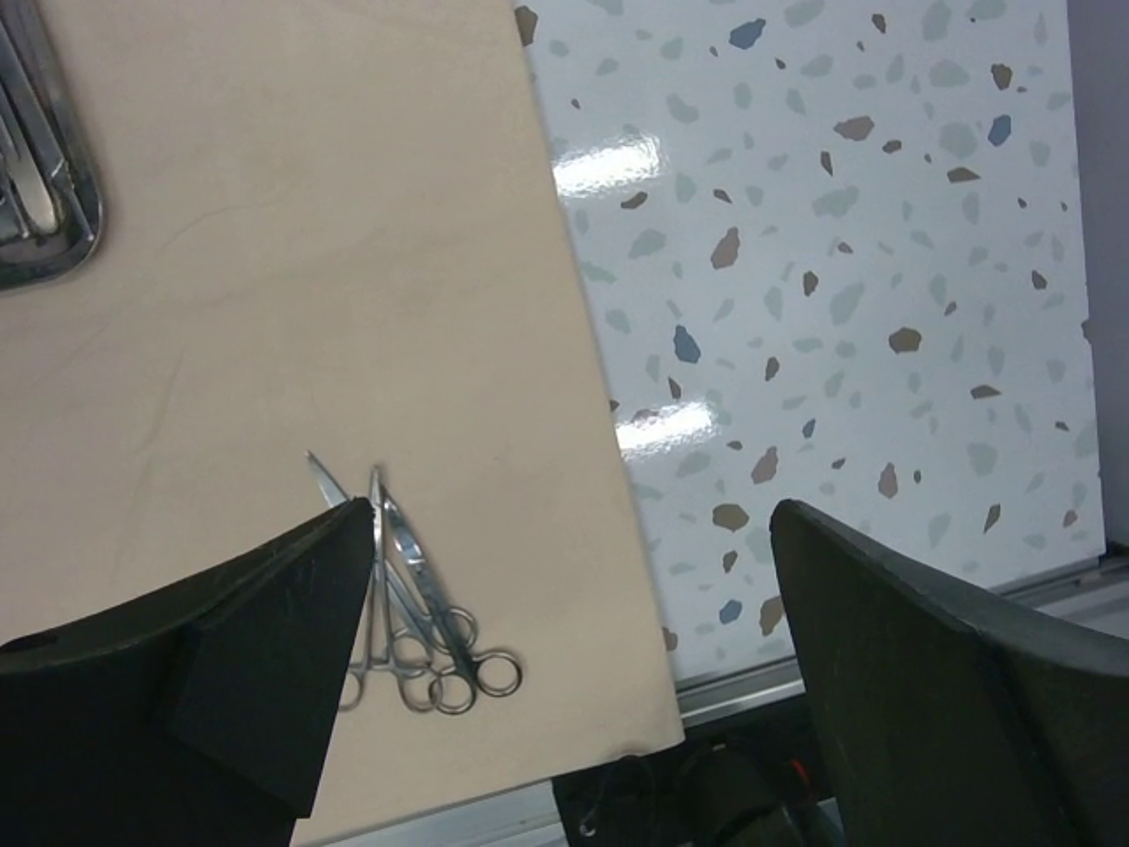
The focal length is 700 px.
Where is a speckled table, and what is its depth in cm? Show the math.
Pixel: (829, 265)
Endpoints: (600, 344), (1082, 227)
Apparent span = sqrt((1082 - 600)^2 + (344 - 227)^2) = 496 px
Physical span: about 27.5 cm
Depth = focal length * physical span / apparent span = 700 * 27.5 / 496 = 38.8 cm
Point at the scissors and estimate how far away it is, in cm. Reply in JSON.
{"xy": [415, 618], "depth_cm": 37.5}
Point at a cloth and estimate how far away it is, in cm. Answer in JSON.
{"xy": [320, 265], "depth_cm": 33.4}
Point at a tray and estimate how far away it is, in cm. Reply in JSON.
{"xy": [44, 196], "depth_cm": 31.3}
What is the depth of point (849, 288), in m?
0.369
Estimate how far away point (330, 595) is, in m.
0.123
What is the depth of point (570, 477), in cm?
37.0
